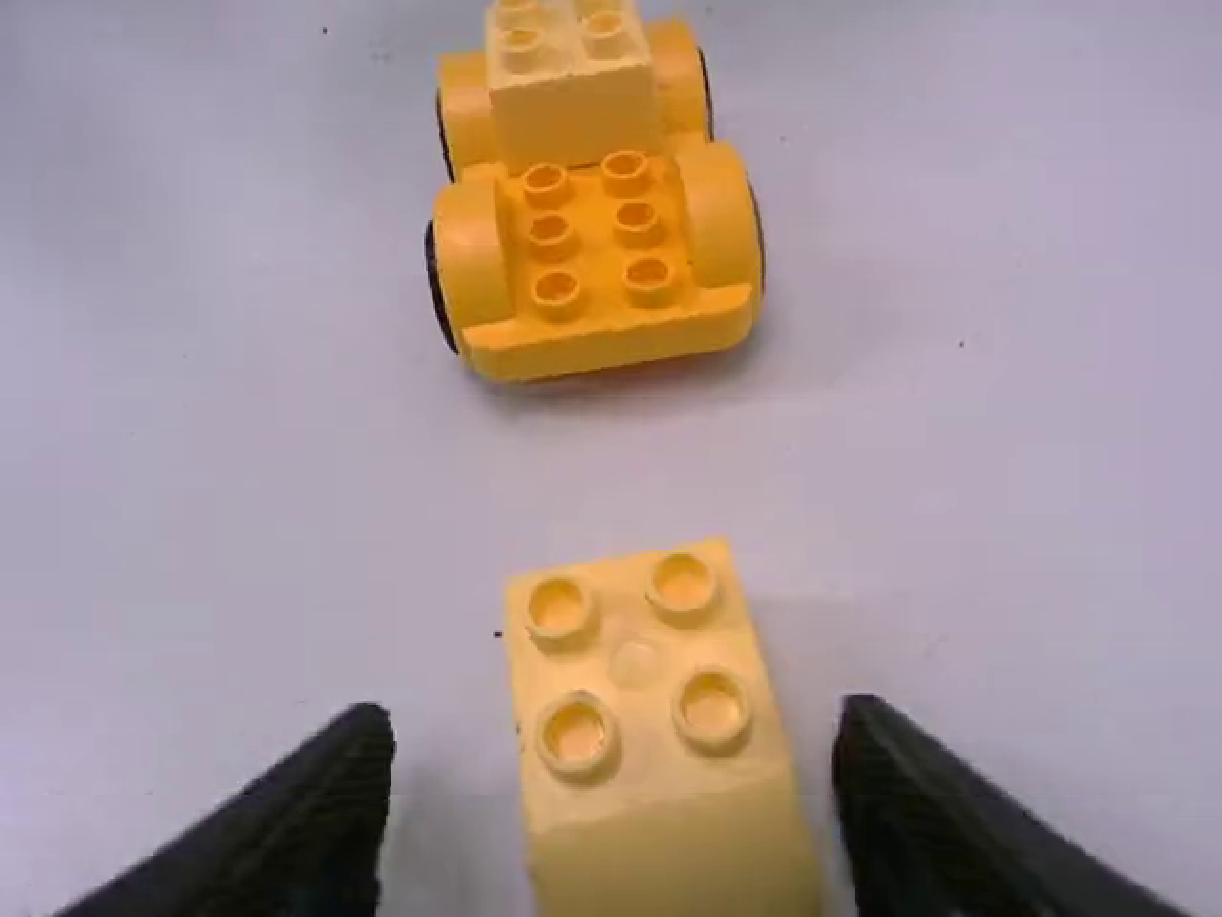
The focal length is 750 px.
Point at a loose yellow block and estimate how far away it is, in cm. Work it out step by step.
Pixel: (652, 726)
Edges: (520, 772), (783, 724)
Apparent size = √((783 - 520)² + (772 - 724)²) = 267 px
Physical size ≈ 3.2 cm
Distance = focal length × physical size / apparent size = 750 × 3.2 / 267 = 9.0 cm
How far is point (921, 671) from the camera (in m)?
0.109
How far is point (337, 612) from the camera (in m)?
0.125
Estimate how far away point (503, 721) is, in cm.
11.2
